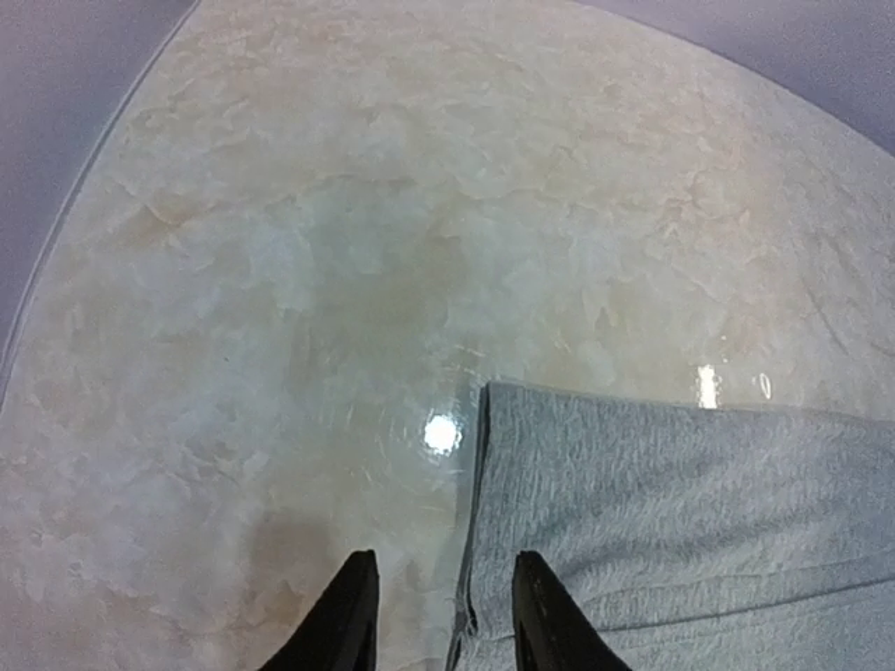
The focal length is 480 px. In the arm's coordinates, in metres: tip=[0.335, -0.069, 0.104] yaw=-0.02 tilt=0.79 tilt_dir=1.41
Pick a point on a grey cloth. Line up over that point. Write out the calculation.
Grey cloth: at (719, 538)
Going straight down, the gripper lands at: (409, 534)
Gap right in the picture ≈ 0.161 m
Gap up in the picture ≈ -0.016 m
Picture right, in the arm's axes = (cos(yaw), sin(yaw)) = (cos(-0.02), sin(-0.02)) = (1.000, -0.020)
Picture up, in the arm's axes = (-sin(yaw), cos(yaw)) = (0.020, 1.000)
Move = gap right · picture right + gap up · picture up = 0.161 · (1.000, -0.020) + (-0.016) · (0.020, 1.000) = (0.161, -0.019) m
New position = tip + move = (0.335, -0.069) + (0.161, -0.019) = (0.496, -0.088) m
Length of the move = √(0.161² + (-0.019)²) = 0.162 m
Lined up to begin with (within 0.02 m)? 0.162 ≥ 0.02, so no
